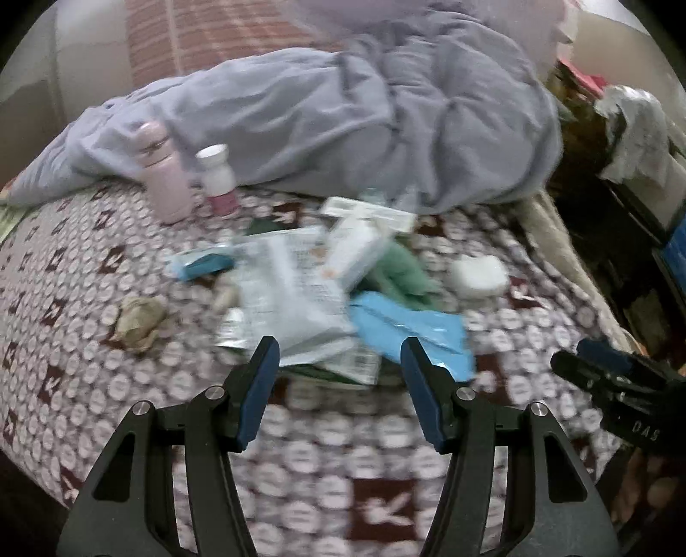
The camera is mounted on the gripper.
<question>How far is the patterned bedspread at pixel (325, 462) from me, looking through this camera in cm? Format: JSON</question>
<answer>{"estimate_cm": 16.5}</answer>
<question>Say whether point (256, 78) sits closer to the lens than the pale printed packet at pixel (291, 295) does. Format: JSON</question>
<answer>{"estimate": false}</answer>
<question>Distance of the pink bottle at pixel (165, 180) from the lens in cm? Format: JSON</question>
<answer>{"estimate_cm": 30.0}</answer>
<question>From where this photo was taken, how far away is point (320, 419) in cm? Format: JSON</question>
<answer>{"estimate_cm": 19.1}</answer>
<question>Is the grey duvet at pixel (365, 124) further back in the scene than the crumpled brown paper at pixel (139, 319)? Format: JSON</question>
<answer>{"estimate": true}</answer>
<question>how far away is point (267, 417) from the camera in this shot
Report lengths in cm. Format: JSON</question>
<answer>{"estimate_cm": 18.9}</answer>
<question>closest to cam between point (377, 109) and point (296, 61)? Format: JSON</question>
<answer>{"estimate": "point (377, 109)"}</answer>
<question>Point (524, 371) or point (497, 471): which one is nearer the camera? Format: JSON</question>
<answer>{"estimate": "point (497, 471)"}</answer>
